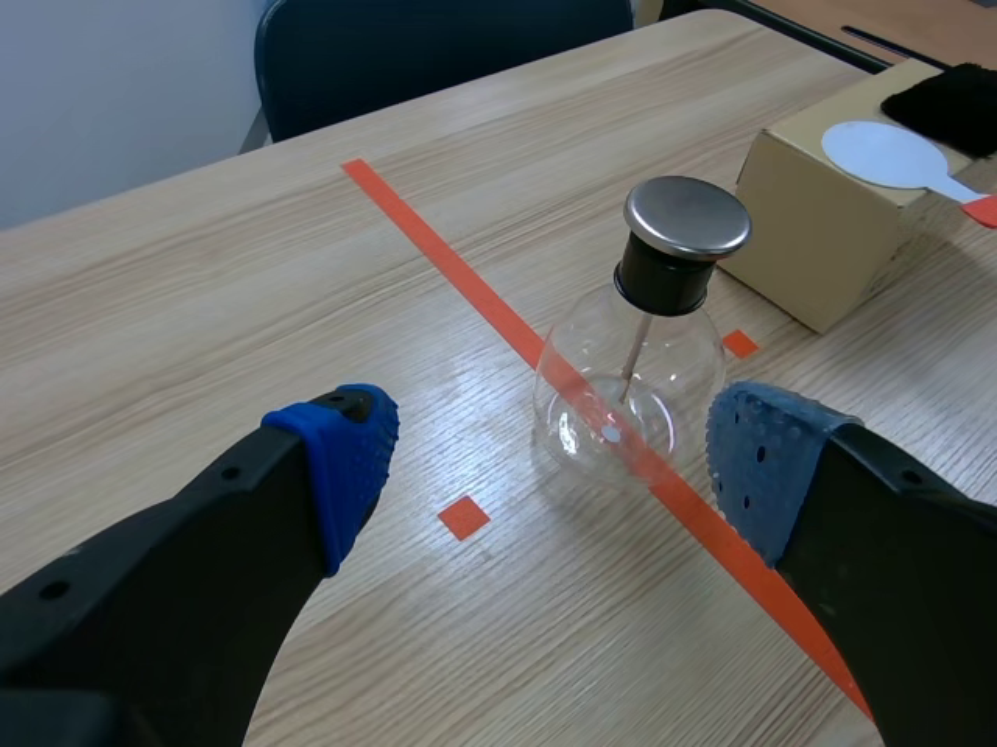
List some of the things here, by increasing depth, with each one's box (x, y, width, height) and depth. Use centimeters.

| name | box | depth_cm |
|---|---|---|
| clear glass bottle | [534, 177, 217, 307] | 27.6 |
| cardboard box | [721, 61, 276, 270] | 36.5 |
| dark blue chair | [255, 0, 377, 142] | 54.2 |

